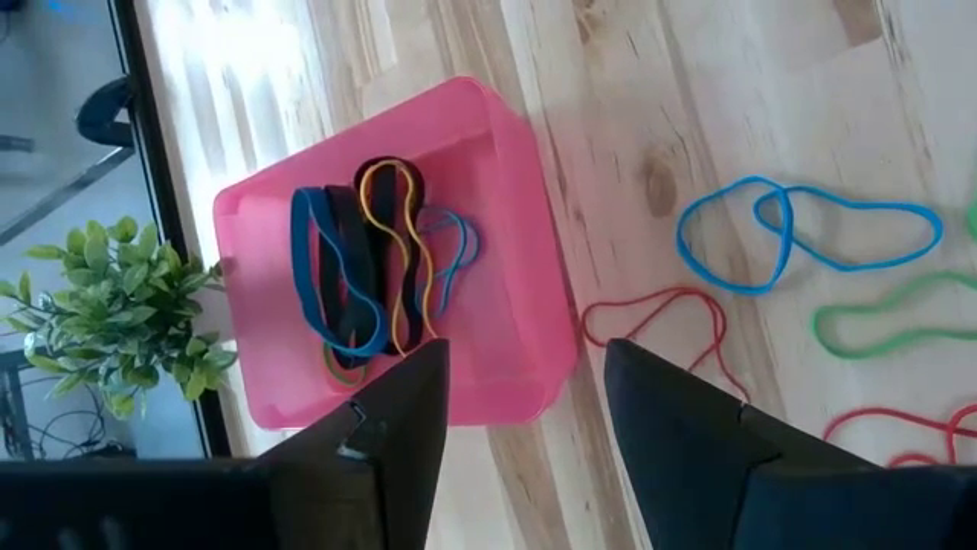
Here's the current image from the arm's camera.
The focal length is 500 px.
**Should the camera pan left to bring the green potted plant to the centre of the shot?**
yes

**If arms enter from the left and right edges of the photo and the nearer arm always does the grasp, should the left arm take the green potted plant?**
yes

